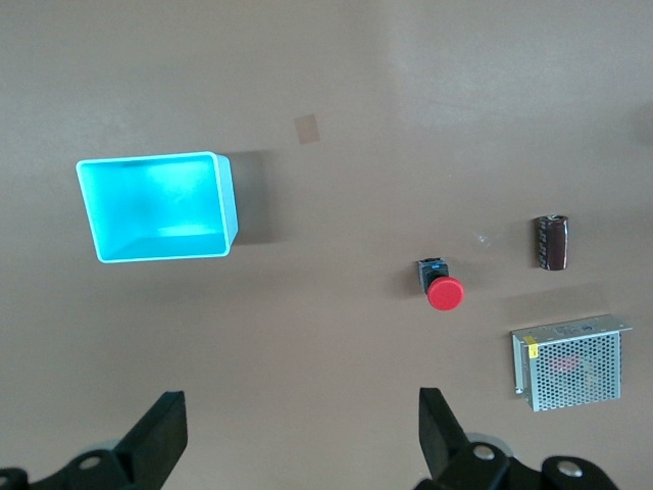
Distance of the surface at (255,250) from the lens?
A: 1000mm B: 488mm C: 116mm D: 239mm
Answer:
B
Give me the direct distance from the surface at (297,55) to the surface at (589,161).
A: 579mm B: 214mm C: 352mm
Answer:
C
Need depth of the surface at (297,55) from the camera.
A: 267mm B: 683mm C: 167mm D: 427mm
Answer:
D
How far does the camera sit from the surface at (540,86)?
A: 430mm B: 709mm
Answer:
A
